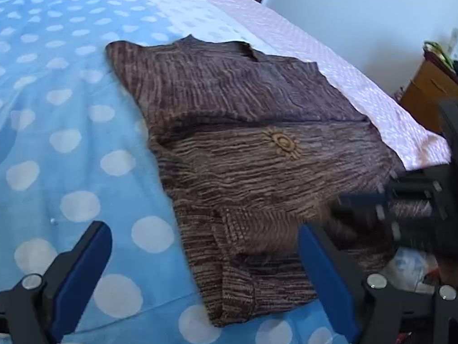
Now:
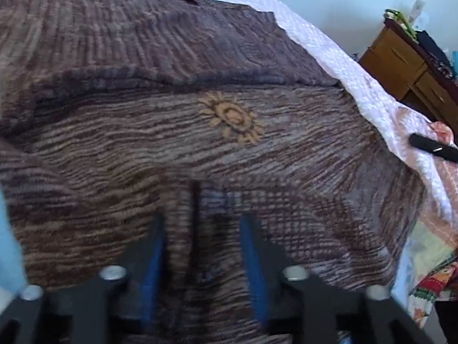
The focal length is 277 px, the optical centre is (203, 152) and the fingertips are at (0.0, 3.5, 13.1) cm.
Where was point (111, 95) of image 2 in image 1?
[211, 126]
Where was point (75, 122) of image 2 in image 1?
[194, 140]
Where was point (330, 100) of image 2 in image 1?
[357, 131]
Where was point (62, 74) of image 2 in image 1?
[186, 114]
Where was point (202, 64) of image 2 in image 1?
[263, 108]
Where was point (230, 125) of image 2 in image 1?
[281, 147]
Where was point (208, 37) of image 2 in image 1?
[267, 89]
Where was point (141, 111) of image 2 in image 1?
[230, 136]
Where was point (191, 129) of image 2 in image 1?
[258, 148]
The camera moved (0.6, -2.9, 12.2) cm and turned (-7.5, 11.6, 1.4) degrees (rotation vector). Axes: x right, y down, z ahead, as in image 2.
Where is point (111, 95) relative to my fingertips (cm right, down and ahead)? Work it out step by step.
In image 1: (211, 126)
Lens distortion: too large to triangulate
Estimated depth ~ 16.0 cm
Right of the camera ~ -5.7 cm
Down from the camera ~ -3.5 cm
Offset = (right, down, depth) - fingertips = (-5.7, -3.5, 16.0) - (0.0, 3.5, 13.1) = (-5.7, -7.0, 2.9) cm
If I closed now, would that point be between the fingertips? no
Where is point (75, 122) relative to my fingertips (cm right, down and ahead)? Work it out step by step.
In image 1: (194, 140)
Lens distortion: too large to triangulate
Estimated depth ~ 13.5 cm
Right of the camera ~ -6.8 cm
Down from the camera ~ -1.6 cm
Offset = (right, down, depth) - fingertips = (-6.8, -1.6, 13.5) - (0.0, 3.5, 13.1) = (-6.8, -5.1, 0.4) cm
If I closed now, would that point be between the fingertips? no
